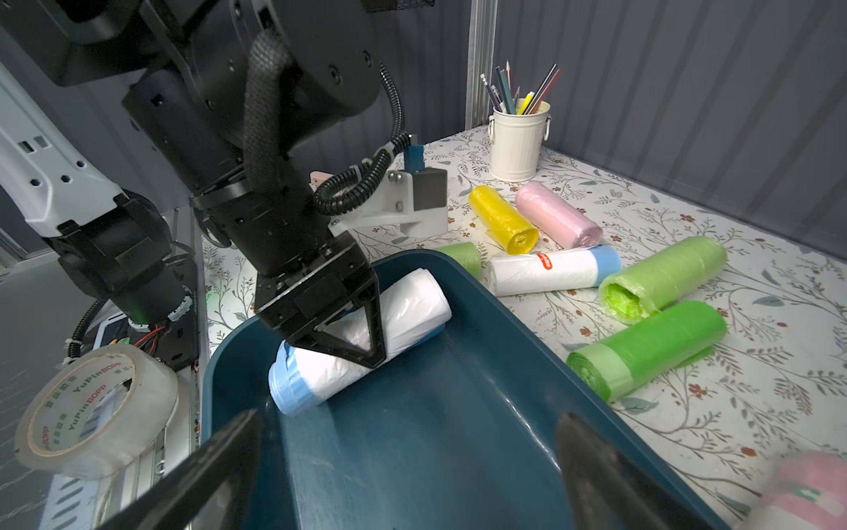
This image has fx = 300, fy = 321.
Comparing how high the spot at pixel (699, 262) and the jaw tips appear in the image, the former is higher.
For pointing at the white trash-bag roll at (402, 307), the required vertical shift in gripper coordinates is down.
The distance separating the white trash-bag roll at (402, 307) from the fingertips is 136 millimetres.
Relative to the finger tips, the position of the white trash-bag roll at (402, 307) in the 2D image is higher.
